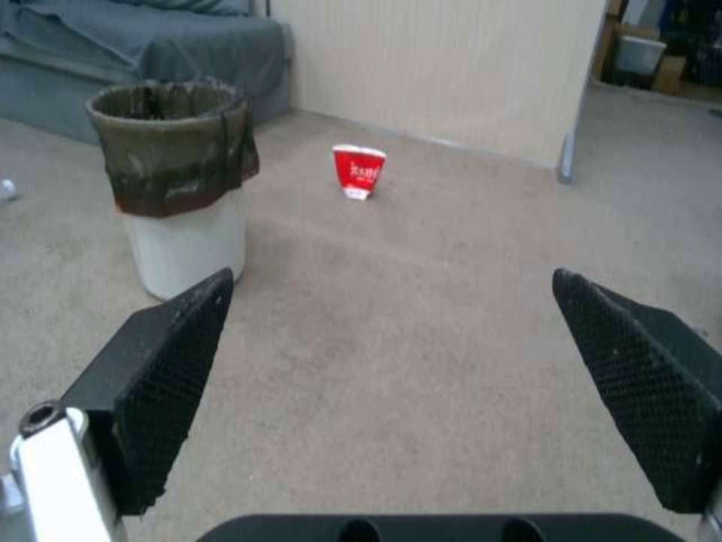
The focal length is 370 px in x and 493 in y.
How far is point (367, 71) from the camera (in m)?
1.60
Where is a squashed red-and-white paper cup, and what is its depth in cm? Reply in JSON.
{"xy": [359, 164], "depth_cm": 105.4}
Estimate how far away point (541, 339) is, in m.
0.61
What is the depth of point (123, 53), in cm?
97.6
